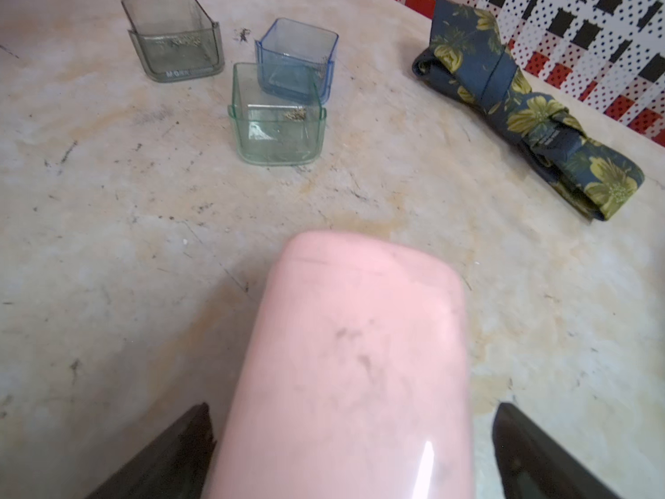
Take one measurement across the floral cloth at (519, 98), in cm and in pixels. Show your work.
Actual size ≈ 19.9 cm
Endpoints: (432, 26), (632, 193)
Size in the image = √((632 − 432)² + (193 − 26)²) = 261 px
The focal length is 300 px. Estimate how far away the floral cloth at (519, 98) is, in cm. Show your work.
Distance = focal length × actual size / size in the image = 300 × 19.9 / 261 = 22.9 cm
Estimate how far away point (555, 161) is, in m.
0.225
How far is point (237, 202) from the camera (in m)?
0.176
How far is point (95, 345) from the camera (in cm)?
12.7
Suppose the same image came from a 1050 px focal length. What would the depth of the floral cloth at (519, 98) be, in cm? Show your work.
Distance = focal length × actual size / size in the image = 1050 × 19.9 / 261 = 80.1 cm
